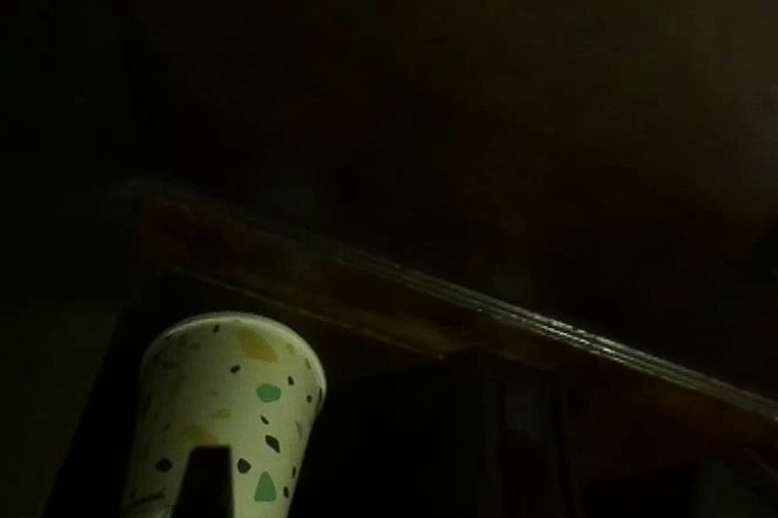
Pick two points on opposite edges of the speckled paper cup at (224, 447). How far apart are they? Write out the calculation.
True span ≈ 7.0 cm
Opposite edges: (137, 422), (300, 470)
Apparent span = √((300 − 137)² + (470 − 422)²) = 170 px
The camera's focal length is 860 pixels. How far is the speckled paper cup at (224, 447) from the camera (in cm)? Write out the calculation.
Depth = focal length × true span ÷ apparent span = 860 × 7.0 ÷ 170 = 35.4 cm
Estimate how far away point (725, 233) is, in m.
0.338
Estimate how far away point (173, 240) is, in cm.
35.5
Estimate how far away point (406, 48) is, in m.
0.297
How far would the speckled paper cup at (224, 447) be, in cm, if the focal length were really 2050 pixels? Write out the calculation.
Depth = focal length × true span ÷ apparent span = 2050 × 7.0 ÷ 170 = 84.4 cm
